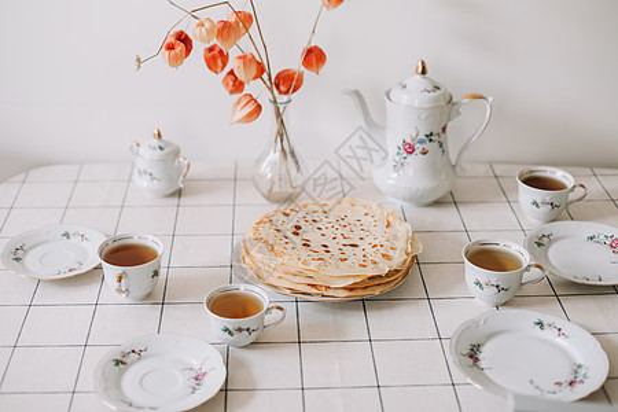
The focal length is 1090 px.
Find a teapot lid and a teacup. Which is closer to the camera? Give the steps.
Teapot lid: pixel (419, 89), depth ≈ 155.5 cm
Teacup: pixel (241, 313), depth ≈ 136.7 cm
Compare the depths: 136.7 < 155.5
Answer: teacup
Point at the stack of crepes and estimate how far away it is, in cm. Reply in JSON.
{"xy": [331, 249], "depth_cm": 146.8}
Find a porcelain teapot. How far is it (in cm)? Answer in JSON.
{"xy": [418, 138], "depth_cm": 157.6}
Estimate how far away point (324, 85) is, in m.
1.704
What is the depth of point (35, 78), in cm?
170.3
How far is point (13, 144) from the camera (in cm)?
176.0
